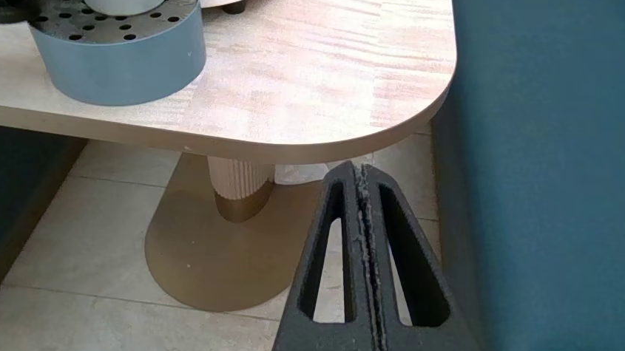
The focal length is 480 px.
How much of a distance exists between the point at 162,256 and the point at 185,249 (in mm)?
53

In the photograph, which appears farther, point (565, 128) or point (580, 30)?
point (580, 30)

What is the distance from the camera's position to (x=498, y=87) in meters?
0.886

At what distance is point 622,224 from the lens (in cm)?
67.8

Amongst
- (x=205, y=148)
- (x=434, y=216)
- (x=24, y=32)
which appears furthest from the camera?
(x=434, y=216)

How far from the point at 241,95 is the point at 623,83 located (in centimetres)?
86.3

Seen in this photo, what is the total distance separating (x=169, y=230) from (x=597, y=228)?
873 millimetres

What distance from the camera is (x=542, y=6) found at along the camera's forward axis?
109.9 cm

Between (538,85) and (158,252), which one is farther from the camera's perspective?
(158,252)

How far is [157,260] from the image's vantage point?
1.066 m

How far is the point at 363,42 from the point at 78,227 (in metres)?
0.954

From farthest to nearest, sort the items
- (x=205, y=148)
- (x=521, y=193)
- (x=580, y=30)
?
1. (x=580, y=30)
2. (x=521, y=193)
3. (x=205, y=148)

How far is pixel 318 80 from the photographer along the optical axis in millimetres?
374

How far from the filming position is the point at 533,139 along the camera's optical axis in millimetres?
794

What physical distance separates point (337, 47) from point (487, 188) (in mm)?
432

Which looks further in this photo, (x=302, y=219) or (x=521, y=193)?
(x=302, y=219)

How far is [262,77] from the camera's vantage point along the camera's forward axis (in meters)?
0.371

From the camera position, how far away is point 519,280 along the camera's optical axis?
608 mm

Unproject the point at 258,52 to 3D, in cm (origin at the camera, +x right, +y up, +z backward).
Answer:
(-4.5, 10.0, -39.4)

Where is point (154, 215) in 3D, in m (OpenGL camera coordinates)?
(-0.383, -0.098, -1.148)

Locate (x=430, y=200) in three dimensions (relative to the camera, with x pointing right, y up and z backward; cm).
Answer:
(31.2, -6.8, -125.7)

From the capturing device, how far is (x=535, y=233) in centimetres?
65.9

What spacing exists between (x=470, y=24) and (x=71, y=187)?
102.5 cm
